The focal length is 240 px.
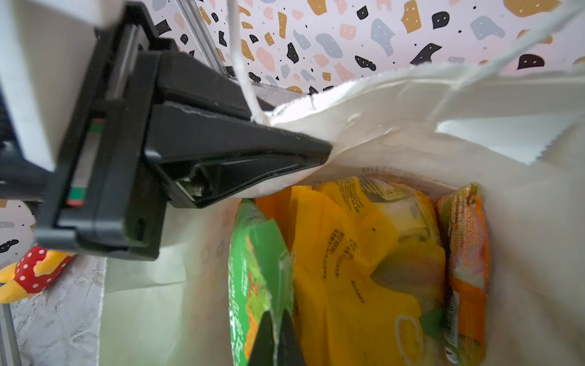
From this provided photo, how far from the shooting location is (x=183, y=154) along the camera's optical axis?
8.5 cm

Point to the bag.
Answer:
[549,251]

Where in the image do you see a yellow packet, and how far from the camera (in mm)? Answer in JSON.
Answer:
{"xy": [346, 277], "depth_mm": 153}

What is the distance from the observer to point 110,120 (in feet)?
0.268

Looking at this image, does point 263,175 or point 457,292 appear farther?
point 457,292

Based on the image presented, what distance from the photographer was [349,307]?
14.6 cm

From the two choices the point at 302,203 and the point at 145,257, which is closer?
the point at 145,257

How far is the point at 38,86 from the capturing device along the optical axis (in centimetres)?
5.8

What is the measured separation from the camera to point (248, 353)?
0.089 meters

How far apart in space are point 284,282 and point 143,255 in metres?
0.061

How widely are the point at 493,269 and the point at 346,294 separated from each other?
124 mm

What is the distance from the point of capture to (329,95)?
0.301 feet

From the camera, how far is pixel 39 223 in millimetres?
68

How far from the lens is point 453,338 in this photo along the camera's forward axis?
178 mm

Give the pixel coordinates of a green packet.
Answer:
[253,266]

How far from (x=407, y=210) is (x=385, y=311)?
2.92 inches

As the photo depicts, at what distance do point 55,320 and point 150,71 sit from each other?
1.834 ft

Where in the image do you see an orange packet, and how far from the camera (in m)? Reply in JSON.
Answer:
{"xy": [467, 270], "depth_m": 0.180}

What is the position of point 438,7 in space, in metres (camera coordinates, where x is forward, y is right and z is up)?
(0.344, 0.196, 0.223)

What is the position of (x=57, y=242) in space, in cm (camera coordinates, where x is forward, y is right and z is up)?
(6.9, -7.3, -1.7)

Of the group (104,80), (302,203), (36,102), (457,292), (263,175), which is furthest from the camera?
(457,292)
